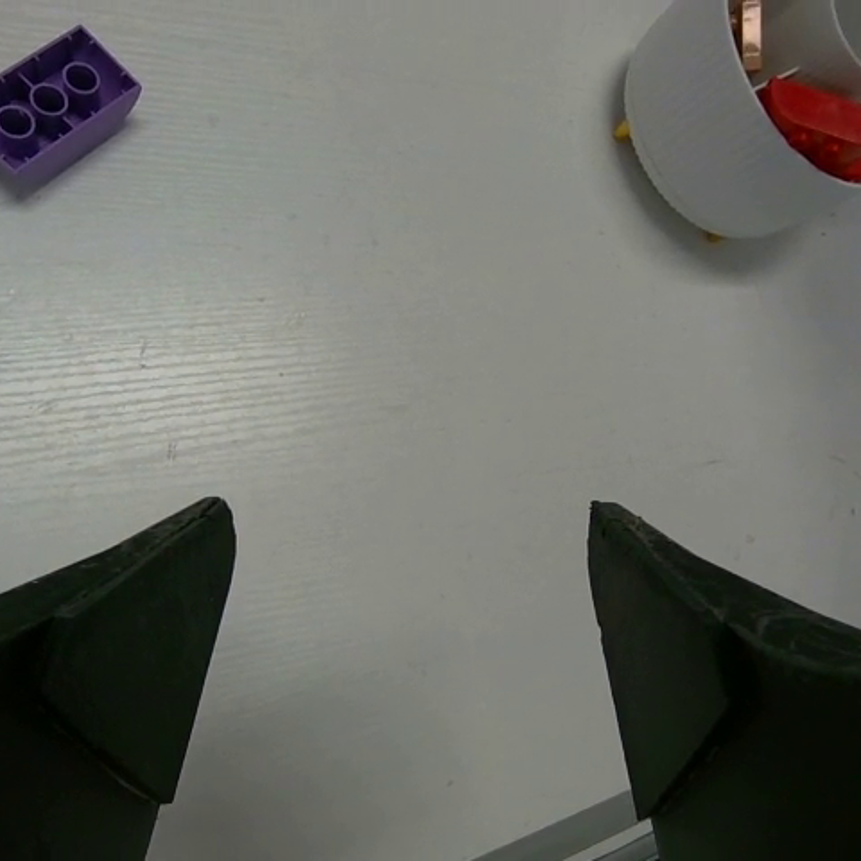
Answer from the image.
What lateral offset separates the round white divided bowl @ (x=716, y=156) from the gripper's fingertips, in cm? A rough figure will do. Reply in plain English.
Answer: The sideways correction needed to align the end effector with the round white divided bowl @ (x=716, y=156) is 15 cm to the right.
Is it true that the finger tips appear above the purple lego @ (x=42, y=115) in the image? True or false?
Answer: False.
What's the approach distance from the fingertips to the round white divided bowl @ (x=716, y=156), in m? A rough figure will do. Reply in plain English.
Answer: The approach depth from the fingertips to the round white divided bowl @ (x=716, y=156) is about 0.26 m.
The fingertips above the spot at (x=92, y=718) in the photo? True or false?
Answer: True.
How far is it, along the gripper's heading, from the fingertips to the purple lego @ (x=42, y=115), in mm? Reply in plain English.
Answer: Along the gripper's pointing direction, the purple lego @ (x=42, y=115) lies ahead of the fingertips by 180 mm.
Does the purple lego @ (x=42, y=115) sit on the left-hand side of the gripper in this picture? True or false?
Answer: true
